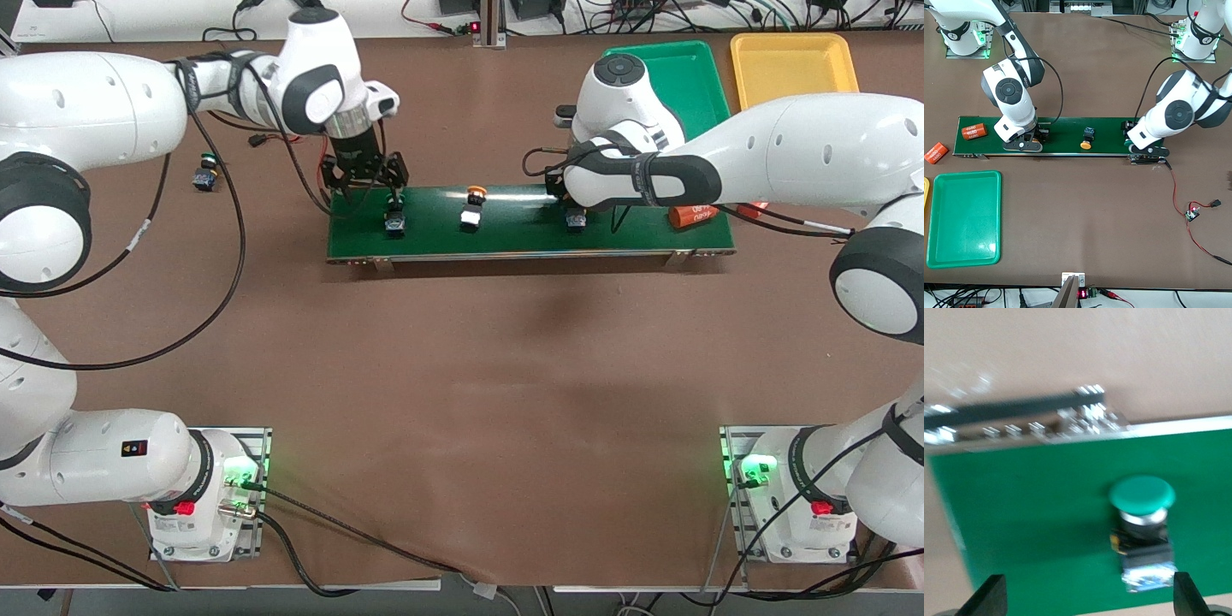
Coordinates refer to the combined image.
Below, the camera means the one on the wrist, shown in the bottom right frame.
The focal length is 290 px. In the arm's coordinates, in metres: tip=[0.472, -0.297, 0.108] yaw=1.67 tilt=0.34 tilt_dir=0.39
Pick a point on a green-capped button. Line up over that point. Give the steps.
Green-capped button: pixel (1142, 502)
Where the gripper would land: (1089, 533)
Offset right in the image: about 0.035 m
Offset up in the image: about 0.030 m
Image right, in the arm's axes = (cos(yaw), sin(yaw)) = (cos(1.67), sin(1.67)) = (-0.099, 0.995)
Image up, in the arm's axes = (-sin(yaw), cos(yaw)) = (-0.995, -0.099)
Move = offset right * image right + offset up * image up = 0.035 * (-0.099, 0.995) + 0.030 * (-0.995, -0.099) = (-0.033, 0.032) m
New position = tip + move = (0.472, -0.297) + (-0.033, 0.032) = (0.439, -0.265) m
Distance to move = sqrt((-0.033)^2 + 0.032^2) = 0.046 m
Already lined up (within 0.02 m)? 0.046 >= 0.02, so no
